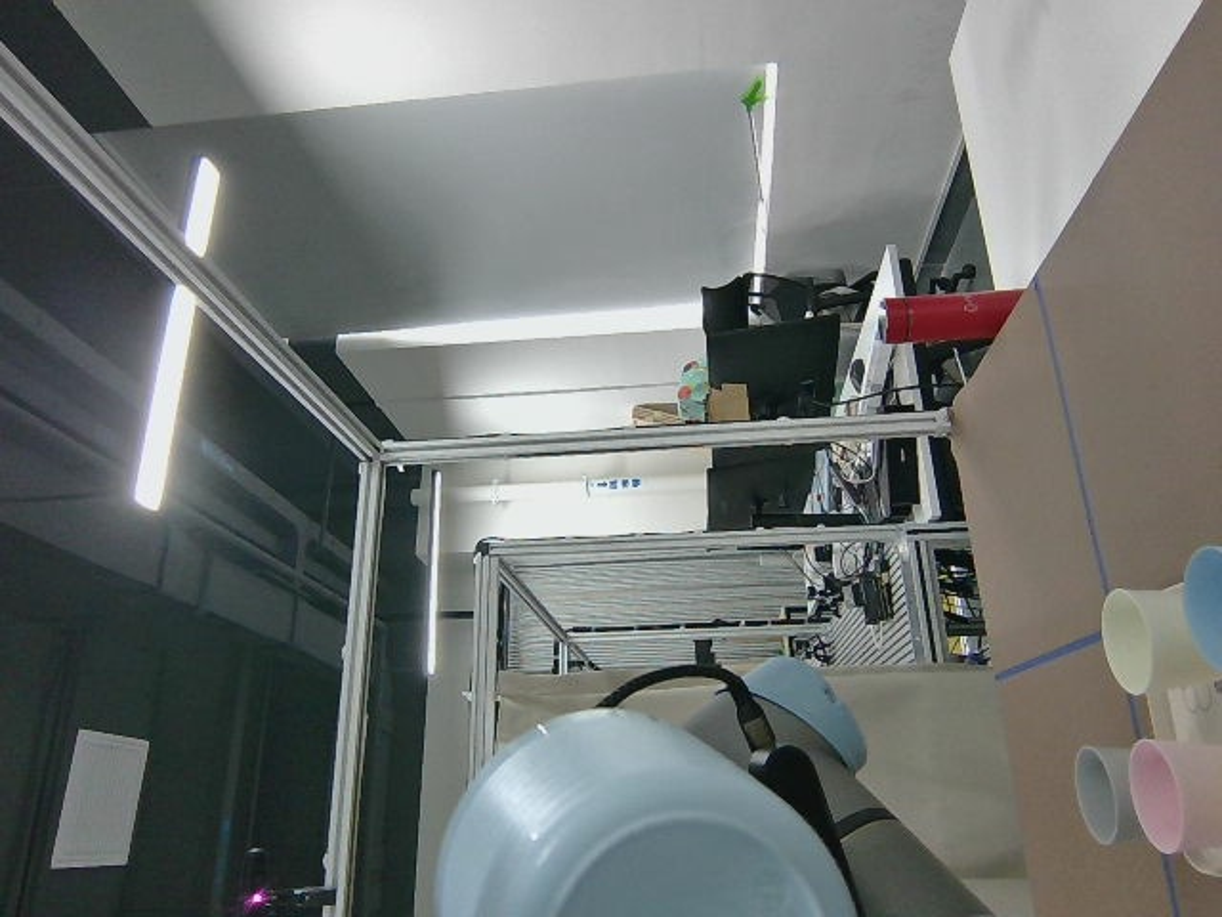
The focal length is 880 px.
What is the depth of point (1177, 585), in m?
0.69
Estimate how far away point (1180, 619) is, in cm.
60.3
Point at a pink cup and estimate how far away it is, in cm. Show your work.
Location: (1173, 774)
Edge pixels: (1175, 742), (1175, 851)
Span in pixels = 851 − 742 = 109 px
Real span ≈ 7.3 cm
Depth = focal length × real span / span in pixels = 880 × 7.3 / 109 = 58.9 cm
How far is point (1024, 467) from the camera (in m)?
1.06
